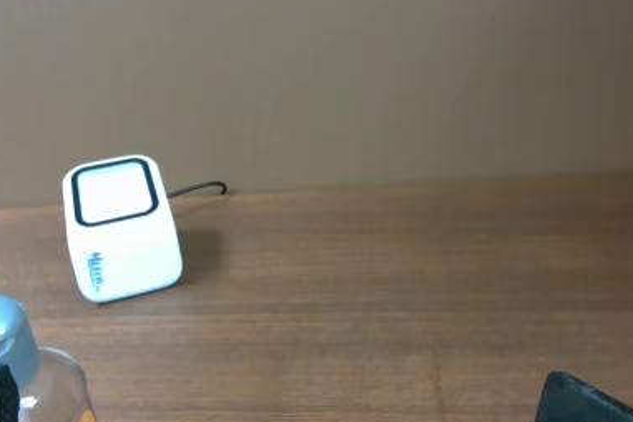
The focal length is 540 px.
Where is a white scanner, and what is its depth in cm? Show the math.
Location: (125, 253)
Edges: (67, 239), (171, 215)
Apparent size = sqrt((171 - 67)^2 + (239 - 215)^2) = 107 px
True size: about 8.7 cm
Depth = focal length * true size / apparent size = 540 * 8.7 / 107 = 43.9 cm
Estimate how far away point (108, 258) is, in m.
0.447
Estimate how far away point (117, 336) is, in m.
0.420
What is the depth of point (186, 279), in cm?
48.2
